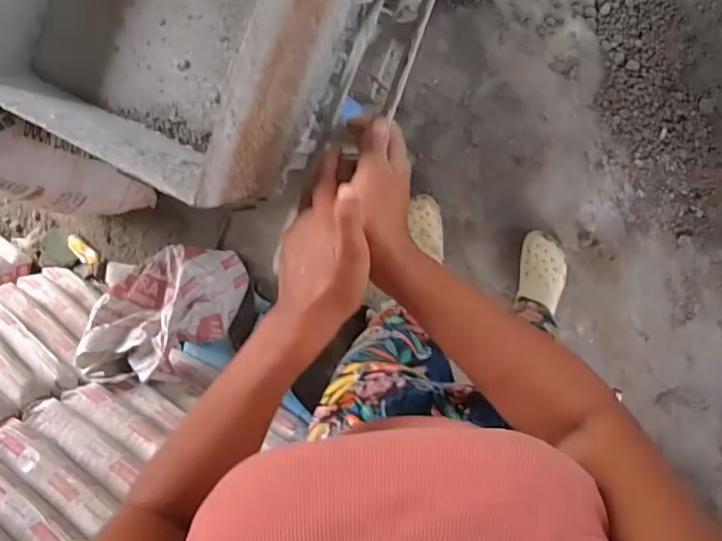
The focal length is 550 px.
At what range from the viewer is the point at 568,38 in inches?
43.89

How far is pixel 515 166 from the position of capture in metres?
1.221

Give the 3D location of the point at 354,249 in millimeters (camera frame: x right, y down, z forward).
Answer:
(-4, -15, 389)

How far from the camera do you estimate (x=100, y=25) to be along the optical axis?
0.573 m

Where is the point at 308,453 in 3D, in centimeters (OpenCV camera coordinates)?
(-3.0, 10.9, 31.2)

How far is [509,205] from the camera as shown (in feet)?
4.039

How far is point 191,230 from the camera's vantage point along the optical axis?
4.987ft

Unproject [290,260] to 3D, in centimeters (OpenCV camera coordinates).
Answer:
(-5.5, -0.8, 42.9)

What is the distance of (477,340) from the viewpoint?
0.395 meters

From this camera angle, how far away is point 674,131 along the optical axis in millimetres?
1054

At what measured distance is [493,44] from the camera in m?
1.194

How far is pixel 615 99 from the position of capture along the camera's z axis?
1100 mm
